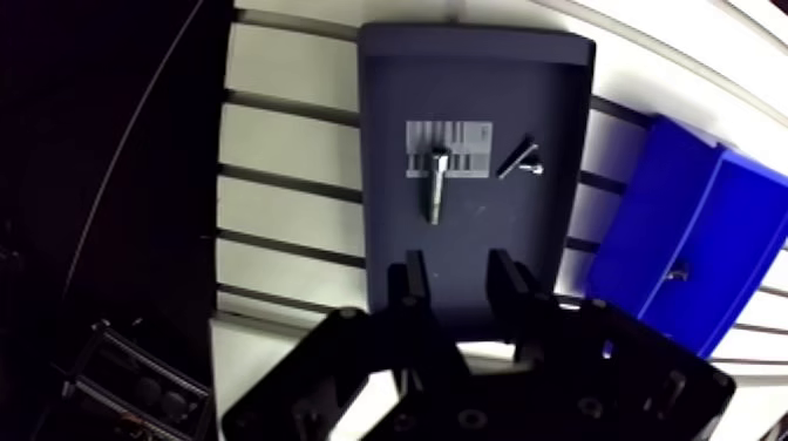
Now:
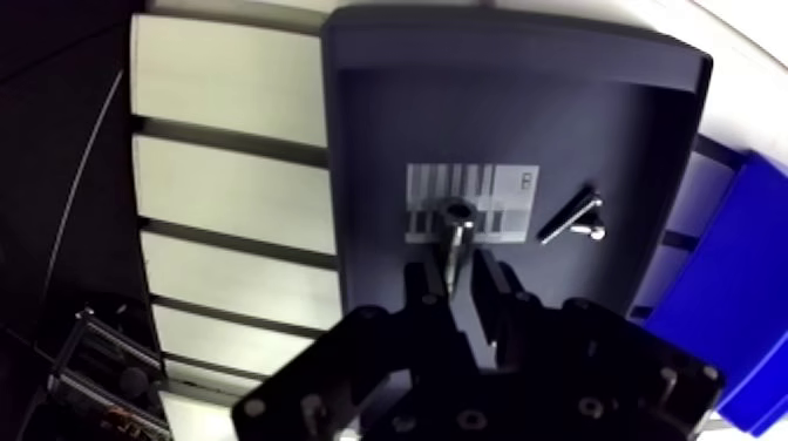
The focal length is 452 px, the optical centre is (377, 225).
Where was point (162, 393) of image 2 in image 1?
[212, 322]
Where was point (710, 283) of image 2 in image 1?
[635, 212]
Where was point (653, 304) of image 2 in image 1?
[598, 240]
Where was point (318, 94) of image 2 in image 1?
[351, 77]
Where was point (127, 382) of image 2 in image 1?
[140, 392]
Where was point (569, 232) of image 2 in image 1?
[517, 169]
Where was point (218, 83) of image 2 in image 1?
[287, 70]
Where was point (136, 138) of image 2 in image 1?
[225, 105]
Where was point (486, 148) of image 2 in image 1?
[458, 111]
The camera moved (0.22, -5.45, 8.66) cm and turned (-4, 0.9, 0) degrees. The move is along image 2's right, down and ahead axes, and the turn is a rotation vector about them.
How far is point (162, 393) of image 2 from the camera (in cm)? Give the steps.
Same point in image 1: (212, 322)
Lens distortion: too large to triangulate
Depth ≈ 25.3 cm
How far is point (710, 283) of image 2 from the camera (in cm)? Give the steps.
Same point in image 1: (635, 212)
Lens distortion: too large to triangulate
Depth ≈ 17.5 cm
